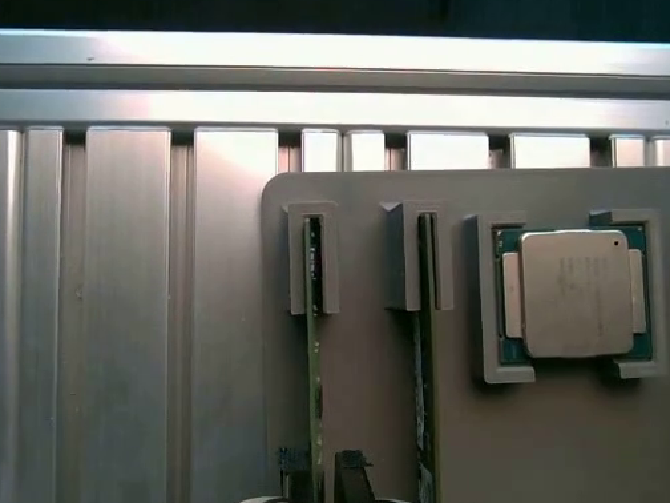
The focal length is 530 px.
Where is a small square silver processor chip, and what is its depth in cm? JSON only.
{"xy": [574, 270], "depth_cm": 17.5}
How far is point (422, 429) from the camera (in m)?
0.17
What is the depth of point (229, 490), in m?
0.19
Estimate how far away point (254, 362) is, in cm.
18.9
